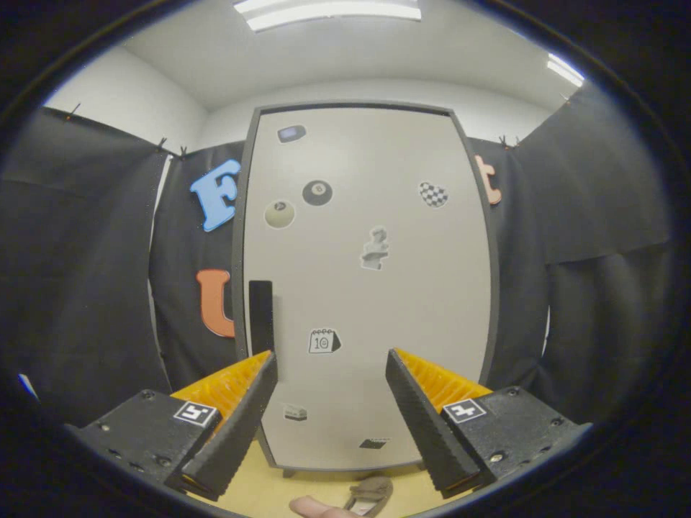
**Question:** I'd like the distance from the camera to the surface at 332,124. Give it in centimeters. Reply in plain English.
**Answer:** From where the picture was taken, the surface at 332,124 is about 32.9 cm away.

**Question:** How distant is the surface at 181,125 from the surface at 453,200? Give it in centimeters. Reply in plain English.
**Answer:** The 3D distance between the surface at 453,200 and the surface at 181,125 comes to 211.6 cm.

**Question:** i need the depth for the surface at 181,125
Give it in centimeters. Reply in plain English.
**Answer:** The camera sees the surface at 181,125 at a depth of 126.6 cm.

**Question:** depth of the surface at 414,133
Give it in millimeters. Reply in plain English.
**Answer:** The surface at 414,133 sits 323 mm from the camera.

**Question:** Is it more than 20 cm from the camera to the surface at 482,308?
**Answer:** yes

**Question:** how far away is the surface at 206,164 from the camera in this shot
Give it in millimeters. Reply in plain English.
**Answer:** Along the camera's viewing axis, the surface at 206,164 is 1011 mm out.

